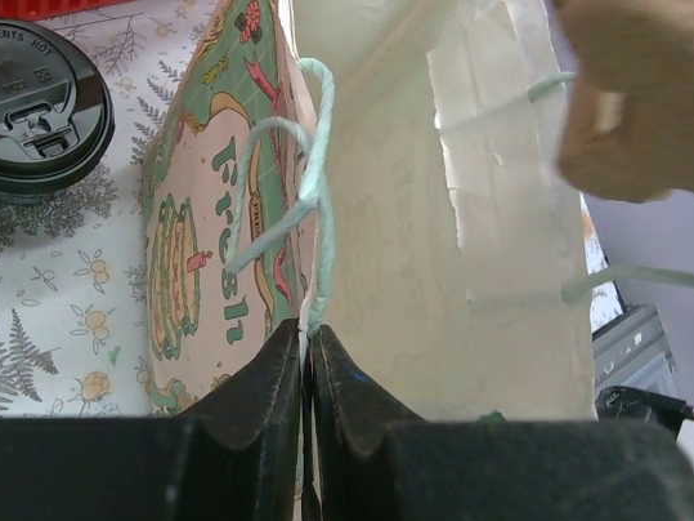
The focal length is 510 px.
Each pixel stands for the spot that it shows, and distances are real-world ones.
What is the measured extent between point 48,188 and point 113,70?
161mm

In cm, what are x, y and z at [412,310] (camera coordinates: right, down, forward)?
(3.3, 2.5, 26.1)

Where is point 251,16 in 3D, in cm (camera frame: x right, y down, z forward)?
(-3.4, -8.8, 18.1)

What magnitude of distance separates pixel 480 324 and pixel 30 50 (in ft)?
0.846

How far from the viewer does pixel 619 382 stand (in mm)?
628

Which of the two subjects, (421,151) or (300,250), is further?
(421,151)

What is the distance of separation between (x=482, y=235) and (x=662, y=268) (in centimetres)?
54.2

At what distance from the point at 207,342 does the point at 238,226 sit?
0.196 ft

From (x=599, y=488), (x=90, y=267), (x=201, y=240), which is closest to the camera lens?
(x=599, y=488)

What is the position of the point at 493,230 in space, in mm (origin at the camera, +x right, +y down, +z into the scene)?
(62, -13, 221)

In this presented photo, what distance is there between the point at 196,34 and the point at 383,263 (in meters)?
0.268

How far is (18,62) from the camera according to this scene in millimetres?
242

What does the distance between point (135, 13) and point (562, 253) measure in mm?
362

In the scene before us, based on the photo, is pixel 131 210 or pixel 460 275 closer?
pixel 460 275

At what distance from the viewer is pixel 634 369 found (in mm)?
648

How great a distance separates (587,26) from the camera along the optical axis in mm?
80

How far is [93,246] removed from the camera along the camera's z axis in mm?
337

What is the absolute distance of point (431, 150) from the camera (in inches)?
9.80

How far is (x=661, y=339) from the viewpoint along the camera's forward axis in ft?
2.258

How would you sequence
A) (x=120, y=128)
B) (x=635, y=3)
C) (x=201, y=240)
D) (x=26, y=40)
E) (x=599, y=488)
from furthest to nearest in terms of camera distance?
(x=120, y=128), (x=26, y=40), (x=201, y=240), (x=635, y=3), (x=599, y=488)

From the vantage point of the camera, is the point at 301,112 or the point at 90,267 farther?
the point at 90,267

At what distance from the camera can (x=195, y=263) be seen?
0.761ft

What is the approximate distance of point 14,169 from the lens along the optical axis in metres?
0.232
